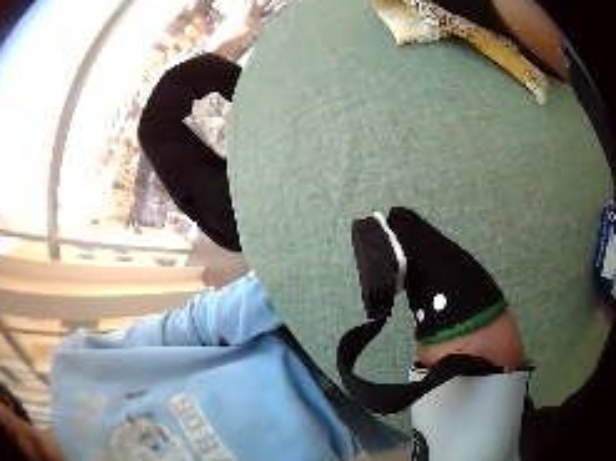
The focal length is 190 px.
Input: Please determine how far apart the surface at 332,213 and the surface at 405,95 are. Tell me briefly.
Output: roughly 5.3 inches
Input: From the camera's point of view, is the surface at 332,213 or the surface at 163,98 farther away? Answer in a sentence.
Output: I think the surface at 163,98.
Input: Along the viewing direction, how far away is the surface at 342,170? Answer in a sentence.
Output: That's 6.8 inches.
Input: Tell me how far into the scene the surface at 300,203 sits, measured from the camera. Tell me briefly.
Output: Close to 7.6 inches.
